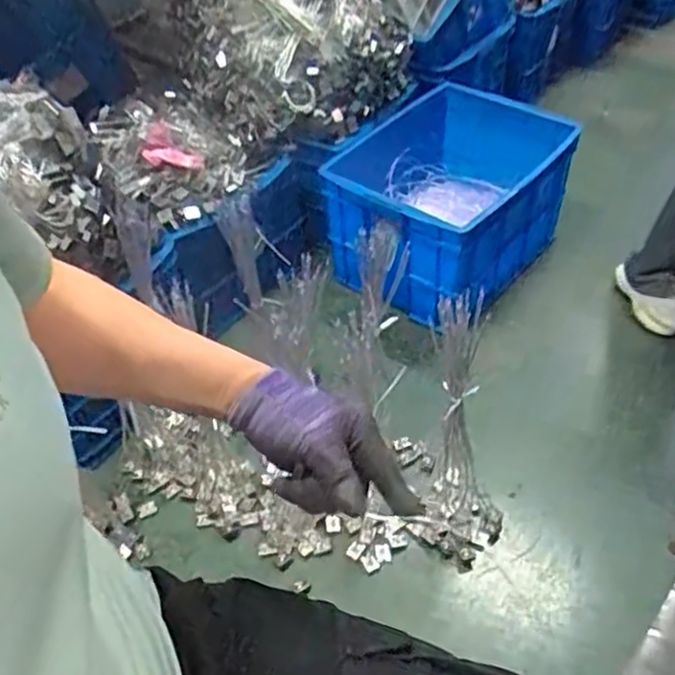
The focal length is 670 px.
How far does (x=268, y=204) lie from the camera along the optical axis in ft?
5.362

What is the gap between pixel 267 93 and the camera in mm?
1612

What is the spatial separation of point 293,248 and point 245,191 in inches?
6.78

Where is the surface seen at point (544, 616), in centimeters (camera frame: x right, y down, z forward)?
(36.8, 49.6, 114.8)

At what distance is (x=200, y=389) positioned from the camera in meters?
0.488

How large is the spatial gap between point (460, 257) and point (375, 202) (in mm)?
225

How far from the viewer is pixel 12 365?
0.255 metres

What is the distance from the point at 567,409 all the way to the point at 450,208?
61.0 centimetres

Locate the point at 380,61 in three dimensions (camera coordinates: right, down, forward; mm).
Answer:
(107, -667, 1701)

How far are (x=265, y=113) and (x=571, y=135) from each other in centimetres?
72.4

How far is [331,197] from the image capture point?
1.602 metres

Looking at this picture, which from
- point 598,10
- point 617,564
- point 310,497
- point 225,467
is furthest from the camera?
point 598,10

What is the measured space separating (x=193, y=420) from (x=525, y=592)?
74.6cm

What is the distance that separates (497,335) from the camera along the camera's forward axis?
1.718 m

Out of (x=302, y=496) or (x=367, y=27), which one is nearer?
(x=302, y=496)

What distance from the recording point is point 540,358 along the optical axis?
170.0cm

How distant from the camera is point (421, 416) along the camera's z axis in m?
1.552

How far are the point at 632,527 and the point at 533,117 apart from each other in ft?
3.317

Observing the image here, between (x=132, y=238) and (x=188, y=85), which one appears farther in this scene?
(x=188, y=85)

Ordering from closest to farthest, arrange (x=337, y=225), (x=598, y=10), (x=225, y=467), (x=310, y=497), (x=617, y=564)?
1. (x=310, y=497)
2. (x=617, y=564)
3. (x=225, y=467)
4. (x=337, y=225)
5. (x=598, y=10)

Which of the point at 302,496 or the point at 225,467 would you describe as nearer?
the point at 302,496

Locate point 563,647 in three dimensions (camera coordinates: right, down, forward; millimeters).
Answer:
(390, 536, 1107)

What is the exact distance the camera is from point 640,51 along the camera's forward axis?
2.306 m
